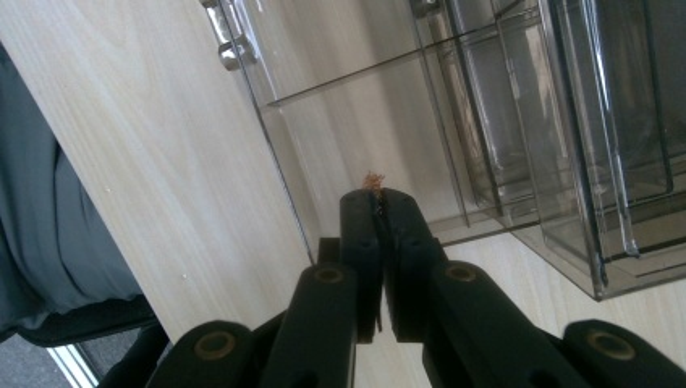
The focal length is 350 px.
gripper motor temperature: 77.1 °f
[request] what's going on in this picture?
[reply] a black gripper holds something with a frayed reddish-brown tip over clear plastic drawers on a light wood table.
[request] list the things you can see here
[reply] black gripper, clear plastic drawers, wood-grain table, dark fabric, small reddish-brown frayed thing
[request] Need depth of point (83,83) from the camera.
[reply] 19 centimeters
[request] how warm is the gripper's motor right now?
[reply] 77.1 °f
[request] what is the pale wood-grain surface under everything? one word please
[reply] table
